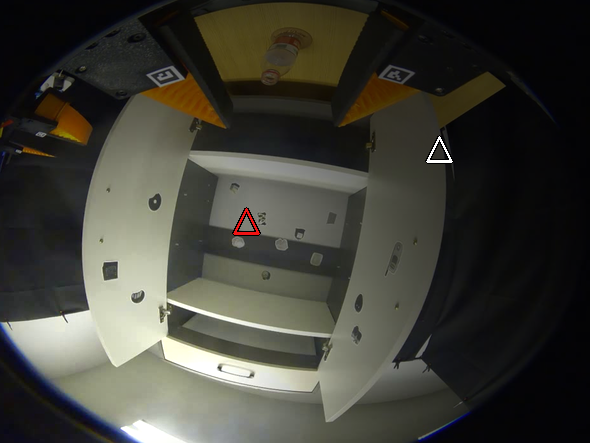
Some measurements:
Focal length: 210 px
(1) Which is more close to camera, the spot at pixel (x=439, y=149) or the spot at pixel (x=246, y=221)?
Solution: the spot at pixel (x=439, y=149)
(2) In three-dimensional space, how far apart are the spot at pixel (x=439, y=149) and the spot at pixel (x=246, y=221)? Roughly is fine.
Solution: about 64 cm
